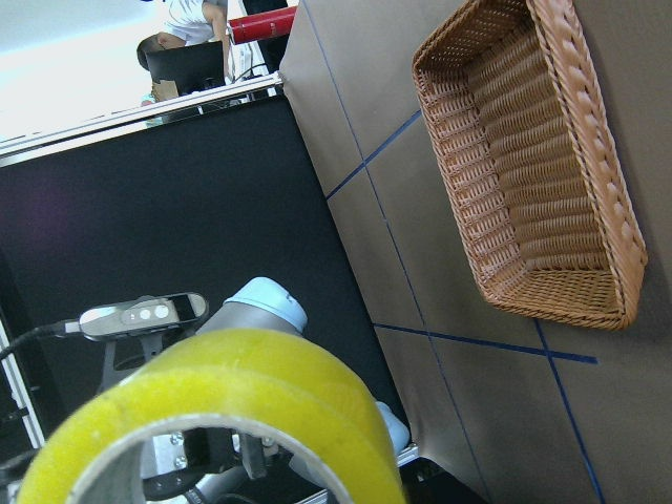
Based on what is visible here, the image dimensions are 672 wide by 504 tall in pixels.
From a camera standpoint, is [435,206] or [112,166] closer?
[435,206]

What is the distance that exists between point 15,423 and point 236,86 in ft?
3.429

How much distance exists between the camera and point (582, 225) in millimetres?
514

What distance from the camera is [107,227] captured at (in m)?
1.324

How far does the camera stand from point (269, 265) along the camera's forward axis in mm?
1408

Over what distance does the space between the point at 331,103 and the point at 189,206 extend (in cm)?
52.3

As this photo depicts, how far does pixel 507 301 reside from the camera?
0.602 metres

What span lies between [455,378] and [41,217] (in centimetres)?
112.6

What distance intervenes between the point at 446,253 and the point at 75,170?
1.041 meters

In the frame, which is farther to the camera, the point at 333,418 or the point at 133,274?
the point at 133,274

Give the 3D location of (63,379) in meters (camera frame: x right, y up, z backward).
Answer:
(-0.711, -0.336, -1.259)

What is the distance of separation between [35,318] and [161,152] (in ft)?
1.804

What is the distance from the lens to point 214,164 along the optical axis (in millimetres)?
1399

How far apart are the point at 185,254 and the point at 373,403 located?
130.9 centimetres

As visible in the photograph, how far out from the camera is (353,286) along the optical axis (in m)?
1.448

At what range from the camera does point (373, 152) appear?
99.8 centimetres

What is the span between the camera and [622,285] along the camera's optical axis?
422 millimetres

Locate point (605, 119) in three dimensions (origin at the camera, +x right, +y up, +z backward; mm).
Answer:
(247, 121, -447)

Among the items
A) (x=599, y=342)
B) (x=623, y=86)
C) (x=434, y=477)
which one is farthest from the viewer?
(x=434, y=477)

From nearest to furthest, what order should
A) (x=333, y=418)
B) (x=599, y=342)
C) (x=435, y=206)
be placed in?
(x=333, y=418) → (x=599, y=342) → (x=435, y=206)

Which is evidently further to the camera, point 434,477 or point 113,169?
point 113,169

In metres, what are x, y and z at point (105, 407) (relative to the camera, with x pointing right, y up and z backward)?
(-0.050, -0.034, -0.105)

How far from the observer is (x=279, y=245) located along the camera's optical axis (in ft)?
4.655
